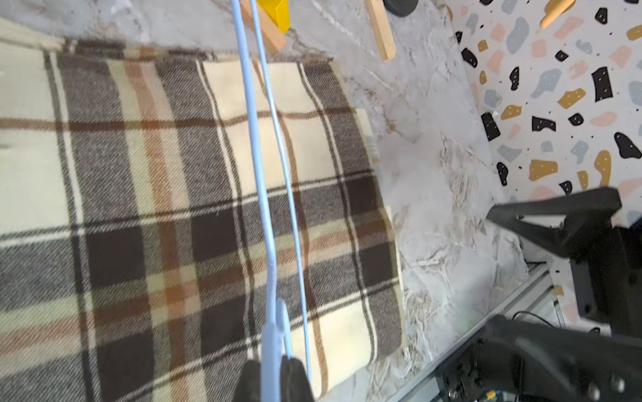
Query: I want to know how far the point at (24,251) is from the point at (302,153). Report lengths in centimetres.
Result: roughly 27.7 centimetres
Query: I want to know how far the point at (81,34) is from the point at (46,336). Report lengths in centimetres.
Result: roughly 25.2 centimetres
Query: I want to know how far the point at (67,214) is from the point at (360,265). Report lengths in centimetres.
Result: roughly 31.4 centimetres
Query: Which has the larger distance to the camera, the point at (81,34) or the point at (46,336)?
Result: the point at (81,34)
Query: Let me know the depth of the point at (67,214). Report lengths in centimetres.
Result: roughly 24.6 centimetres
Query: Depth reading at the point at (24,251) (centimetres)?
Result: roughly 22.7 centimetres
Query: What's the z-distance of the point at (360,265) from the camera (centimetres)?
Result: roughly 44.3 centimetres
